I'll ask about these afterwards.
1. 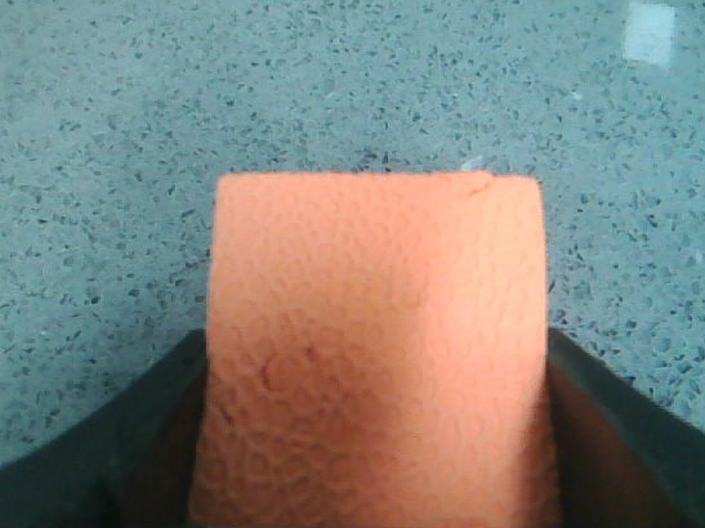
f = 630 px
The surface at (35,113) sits 19.7 cm from the camera.
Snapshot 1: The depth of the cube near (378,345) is 10.4 cm.
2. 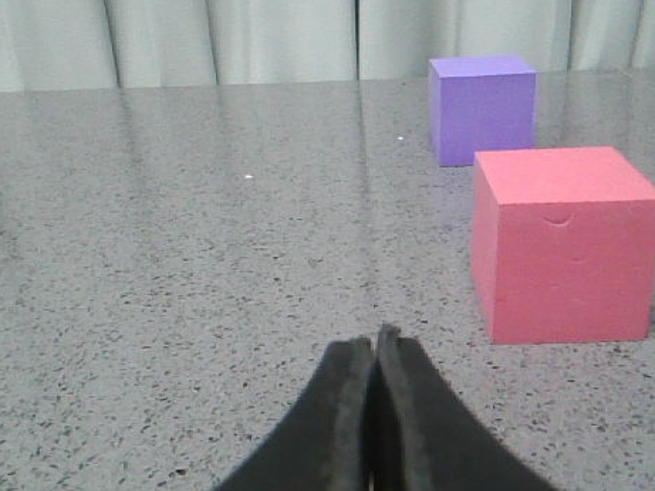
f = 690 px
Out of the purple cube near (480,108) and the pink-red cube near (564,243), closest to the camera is the pink-red cube.
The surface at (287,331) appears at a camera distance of 28.8 cm.
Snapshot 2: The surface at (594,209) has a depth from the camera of 24.1 cm.
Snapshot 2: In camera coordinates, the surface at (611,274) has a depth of 25.2 cm.
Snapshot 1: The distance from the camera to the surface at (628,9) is 19.8 cm.
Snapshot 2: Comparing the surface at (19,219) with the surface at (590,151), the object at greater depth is the surface at (19,219).
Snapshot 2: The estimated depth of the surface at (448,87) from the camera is 43.0 cm.
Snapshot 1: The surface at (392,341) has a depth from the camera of 10.4 cm.
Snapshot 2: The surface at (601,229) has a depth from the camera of 24.4 cm.
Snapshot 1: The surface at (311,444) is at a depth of 10.0 cm.
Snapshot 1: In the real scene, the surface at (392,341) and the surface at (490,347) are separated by 1.6 cm, point to point.
